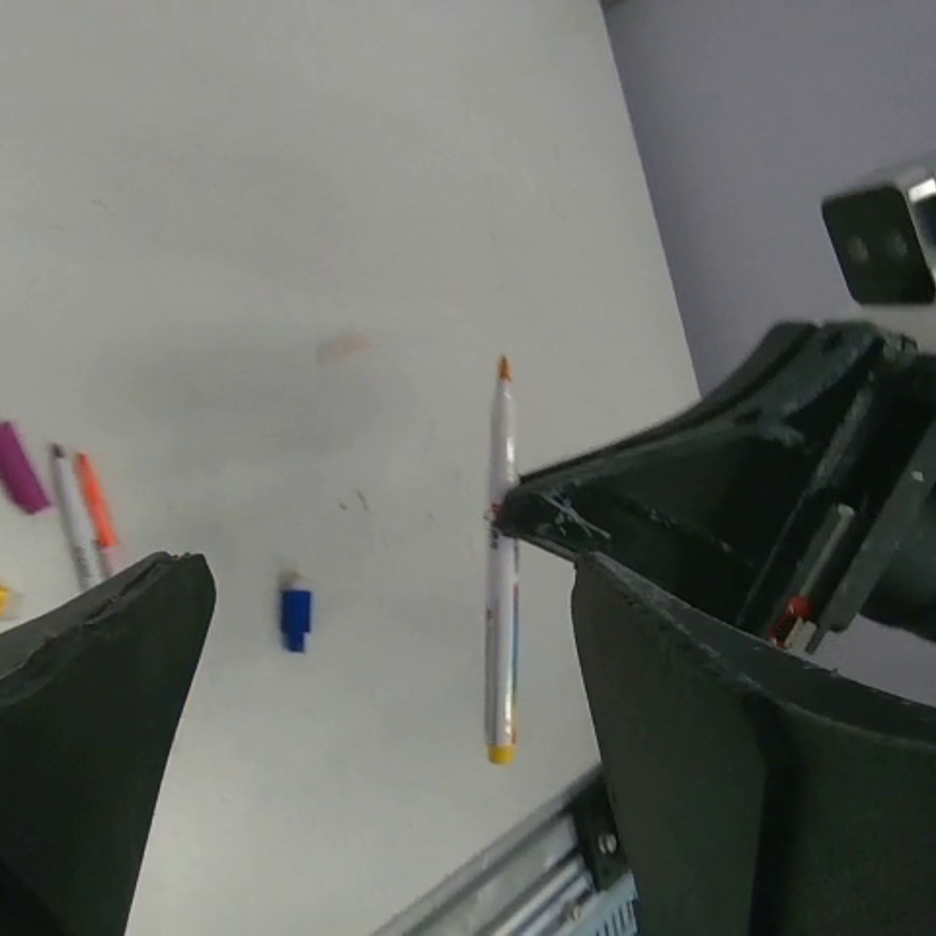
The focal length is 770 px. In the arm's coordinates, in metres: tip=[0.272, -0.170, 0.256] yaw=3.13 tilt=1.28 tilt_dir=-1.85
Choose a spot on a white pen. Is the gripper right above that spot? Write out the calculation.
White pen: pixel (502, 556)
Going straight down, the gripper lands at: (10, 639)
Gap right in the image ≈ 0.090 m
Gap up in the image ≈ 0.021 m
Image right, in the arm's axes = (cos(yaw), sin(yaw)) = (cos(3.13), sin(3.13)) = (-1.000, 0.012)
Image up, in the arm's axes = (-sin(yaw), cos(yaw)) = (-0.012, -1.000)
Move = gap right × image right + gap up × image up = 0.090 × (-1.000, 0.012) + 0.021 × (-0.012, -1.000) = (-0.090, -0.020) m
Goal = tip + move = (0.272, -0.170) + (-0.090, -0.020) = (0.182, -0.190) m
Distance to move = √((-0.090)² + (-0.020)²) = 0.092 m
Lined up (within 0.02 m)? 0.092 ≥ 0.02, so no
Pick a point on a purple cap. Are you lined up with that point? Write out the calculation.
Purple cap: pixel (2, 447)
Going straight down, the gripper lands at: (10, 639)
Gap right in the image ≈ -0.017 m
Gap up in the image ≈ 0.080 m
Image right, in the arm's axes = (cos(yaw), sin(yaw)) = (cos(3.13), sin(3.13)) = (-1.000, 0.012)
Image up, in the arm's axes = (-sin(yaw), cos(yaw)) = (-0.012, -1.000)
Move = gap right × image right + gap up × image up = -0.017 × (-1.000, 0.012) + 0.080 × (-0.012, -1.000) = (0.016, -0.080) m
Goal = tip + move = (0.272, -0.170) + (0.016, -0.080) = (0.288, -0.250) m
Distance to move = √(0.016² + (-0.080)²) = 0.082 m
Lined up (within 0.02 m)? 0.082 ≥ 0.02, so no
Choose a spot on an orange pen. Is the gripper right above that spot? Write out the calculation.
Orange pen: pixel (108, 541)
Going straight down, the gripper lands at: (10, 639)
Gap right in the image ≈ 0.034 m
Gap up in the image ≈ 0.047 m
Image right, in the arm's axes = (cos(yaw), sin(yaw)) = (cos(3.13), sin(3.13)) = (-1.000, 0.012)
Image up, in the arm's axes = (-sin(yaw), cos(yaw)) = (-0.012, -1.000)
Move = gap right × image right + gap up × image up = 0.034 × (-1.000, 0.012) + 0.047 × (-0.012, -1.000) = (-0.035, -0.047) m
Goal = tip + move = (0.272, -0.170) + (-0.035, -0.047) = (0.237, -0.217) m
Distance to move = √((-0.035)² + (-0.047)²) = 0.059 m
Lined up (within 0.02 m)? 0.059 ≥ 0.02, so no
